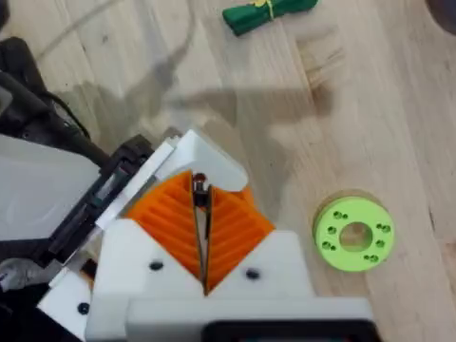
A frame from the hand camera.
**Question:** Is the lime-green disc small enough across to fit a 7 centimeters opening?
**Answer:** no

**Question:** How far is the small black screw at <81, 308> away from the lime-green disc at <353, 221>?
**Answer:** 30.0 centimeters

**Question:** Which of the small black screw at <81, 308> or the lime-green disc is the shorter distance from the camera?
**Answer:** the small black screw

